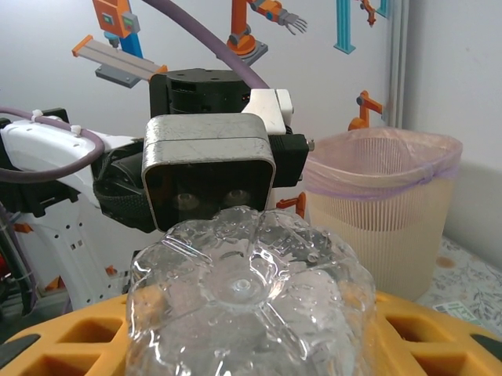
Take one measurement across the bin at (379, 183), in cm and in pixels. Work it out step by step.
Actual span ≈ 25.6 cm
Edge pixels: (306, 188), (444, 222)
Span in the image = √((444 - 306)² + (222 - 188)²) = 142 px
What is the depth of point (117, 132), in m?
0.688
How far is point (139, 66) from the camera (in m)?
0.662
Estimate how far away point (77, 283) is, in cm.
44.2
